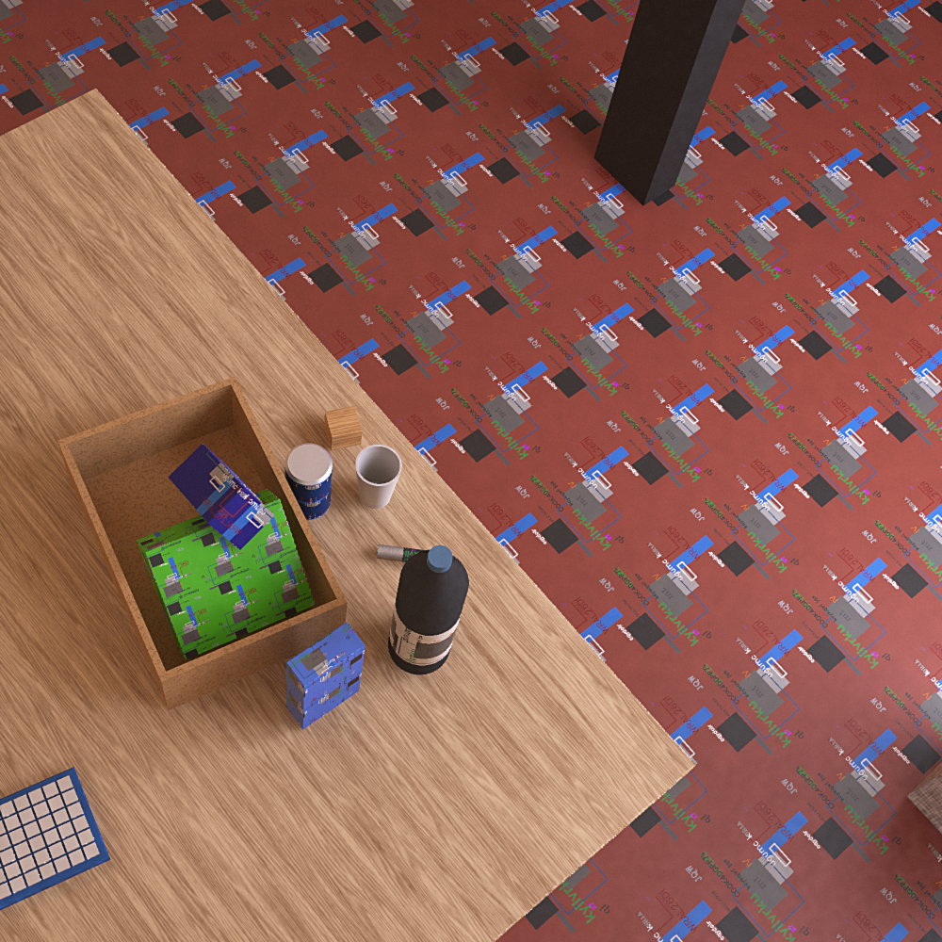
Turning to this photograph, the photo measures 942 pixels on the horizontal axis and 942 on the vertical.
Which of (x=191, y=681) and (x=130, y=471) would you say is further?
(x=130, y=471)

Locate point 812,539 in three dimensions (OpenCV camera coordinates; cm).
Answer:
(68.9, 13.8, 281.5)

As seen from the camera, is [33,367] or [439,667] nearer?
[439,667]

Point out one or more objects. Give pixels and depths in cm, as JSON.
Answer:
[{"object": "box", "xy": [220, 496], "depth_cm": 182.0}, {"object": "block", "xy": [343, 428], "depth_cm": 206.1}]

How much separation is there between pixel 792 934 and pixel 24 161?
1853 millimetres

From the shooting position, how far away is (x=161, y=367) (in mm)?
2120

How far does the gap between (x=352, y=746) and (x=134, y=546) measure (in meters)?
0.424

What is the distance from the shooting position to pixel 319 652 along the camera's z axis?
1751mm

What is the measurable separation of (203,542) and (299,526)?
0.450 ft

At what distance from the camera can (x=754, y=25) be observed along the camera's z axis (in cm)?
345.7

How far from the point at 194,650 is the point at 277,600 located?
12.8 centimetres

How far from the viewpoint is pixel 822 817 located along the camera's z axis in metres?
2.554

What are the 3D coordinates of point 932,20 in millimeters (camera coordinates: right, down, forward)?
(1169, -1143, 3538)

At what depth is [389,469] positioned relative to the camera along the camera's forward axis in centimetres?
203.0

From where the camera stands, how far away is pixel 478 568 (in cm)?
202.9

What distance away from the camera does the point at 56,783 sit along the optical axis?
1806mm

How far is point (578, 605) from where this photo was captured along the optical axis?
2690mm

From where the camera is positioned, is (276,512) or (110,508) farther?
(110,508)
